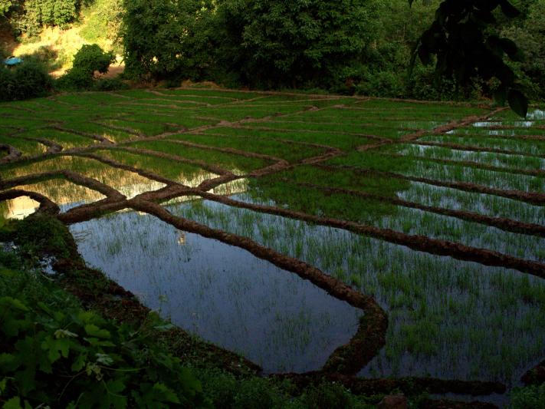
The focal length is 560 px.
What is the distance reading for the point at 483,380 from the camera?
12.8ft

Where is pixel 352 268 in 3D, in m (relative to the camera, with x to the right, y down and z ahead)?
(0.86, 0.69, 6.04)

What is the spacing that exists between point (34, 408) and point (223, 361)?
270 cm

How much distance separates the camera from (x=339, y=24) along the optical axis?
21.0 metres

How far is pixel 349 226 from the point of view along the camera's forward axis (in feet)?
23.7

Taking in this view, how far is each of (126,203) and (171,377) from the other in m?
7.49

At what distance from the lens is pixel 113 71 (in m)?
32.1

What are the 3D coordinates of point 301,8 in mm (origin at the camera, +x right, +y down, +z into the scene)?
(1087, -7329, 20960)

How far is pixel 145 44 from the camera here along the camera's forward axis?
1074 inches

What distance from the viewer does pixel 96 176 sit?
11104 mm

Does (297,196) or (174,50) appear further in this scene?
(174,50)

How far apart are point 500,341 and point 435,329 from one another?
488 mm

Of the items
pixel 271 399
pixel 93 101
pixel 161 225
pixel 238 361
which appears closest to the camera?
pixel 271 399

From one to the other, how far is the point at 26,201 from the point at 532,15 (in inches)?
640

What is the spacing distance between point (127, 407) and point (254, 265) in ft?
15.4

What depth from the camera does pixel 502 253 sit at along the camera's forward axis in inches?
241

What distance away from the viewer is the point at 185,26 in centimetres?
2640

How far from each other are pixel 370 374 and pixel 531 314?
5.46 ft

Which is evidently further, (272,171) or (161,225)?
(272,171)

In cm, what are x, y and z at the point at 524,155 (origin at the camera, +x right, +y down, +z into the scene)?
(459, -89, 1023)

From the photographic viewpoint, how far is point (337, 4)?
20.7m

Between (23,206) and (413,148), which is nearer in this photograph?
(23,206)

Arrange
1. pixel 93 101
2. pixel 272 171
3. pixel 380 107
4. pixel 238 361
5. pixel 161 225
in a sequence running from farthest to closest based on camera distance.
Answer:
1. pixel 93 101
2. pixel 380 107
3. pixel 272 171
4. pixel 161 225
5. pixel 238 361
